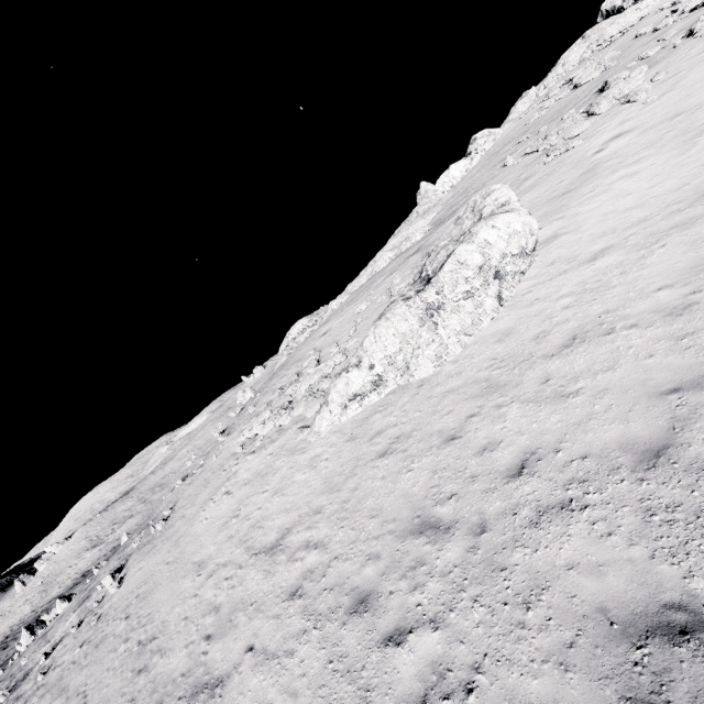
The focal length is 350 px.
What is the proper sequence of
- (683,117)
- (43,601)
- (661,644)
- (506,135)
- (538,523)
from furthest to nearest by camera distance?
1. (43,601)
2. (506,135)
3. (683,117)
4. (538,523)
5. (661,644)

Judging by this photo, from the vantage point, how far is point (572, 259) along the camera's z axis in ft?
40.1

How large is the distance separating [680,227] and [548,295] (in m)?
3.75

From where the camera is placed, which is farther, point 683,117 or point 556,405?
point 683,117

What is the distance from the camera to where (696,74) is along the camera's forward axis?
16.8 metres

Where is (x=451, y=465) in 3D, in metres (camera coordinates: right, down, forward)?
(2.36, 2.70, 8.35)

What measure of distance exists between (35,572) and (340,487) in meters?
99.2

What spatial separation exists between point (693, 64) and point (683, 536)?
25037mm

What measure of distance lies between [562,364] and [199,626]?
11.8 m

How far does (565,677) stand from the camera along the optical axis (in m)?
4.22

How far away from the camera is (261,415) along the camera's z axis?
61.0 ft

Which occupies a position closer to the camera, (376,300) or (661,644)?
(661,644)

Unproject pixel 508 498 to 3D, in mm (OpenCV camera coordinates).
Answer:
(2980, 2792, 6691)

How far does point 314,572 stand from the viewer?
844 cm

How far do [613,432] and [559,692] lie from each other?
4.13 m

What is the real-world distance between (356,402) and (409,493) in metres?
5.24

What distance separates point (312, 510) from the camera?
10.4 metres

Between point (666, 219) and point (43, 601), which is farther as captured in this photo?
point (43, 601)

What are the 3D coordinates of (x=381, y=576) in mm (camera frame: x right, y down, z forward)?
(589, 4546, 7113)

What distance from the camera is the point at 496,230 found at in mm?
12281

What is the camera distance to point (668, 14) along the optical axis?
28703mm

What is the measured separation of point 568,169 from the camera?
57.9ft

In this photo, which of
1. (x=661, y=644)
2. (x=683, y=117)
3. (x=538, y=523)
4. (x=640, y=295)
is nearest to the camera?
(x=661, y=644)
